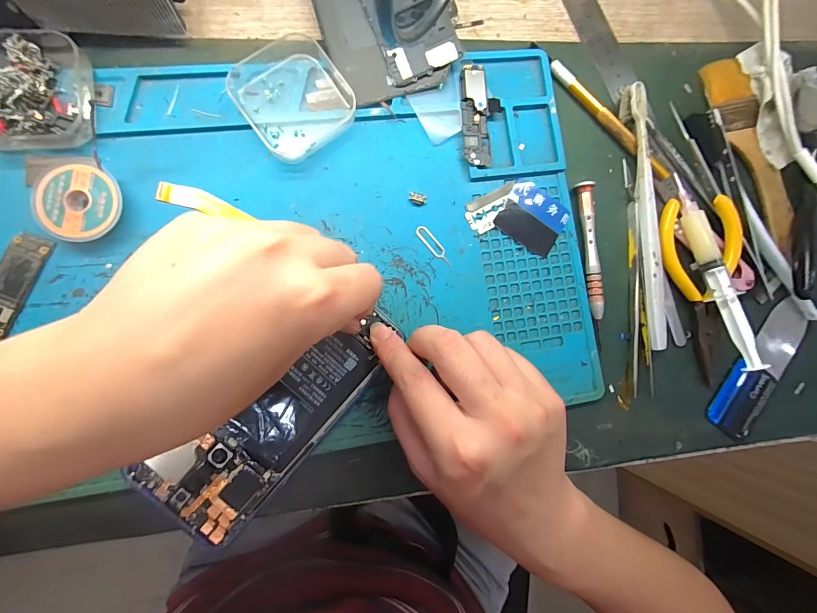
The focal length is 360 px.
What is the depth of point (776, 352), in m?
0.25
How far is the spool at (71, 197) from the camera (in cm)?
20.8
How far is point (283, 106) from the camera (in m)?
0.22
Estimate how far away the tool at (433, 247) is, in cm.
23.8
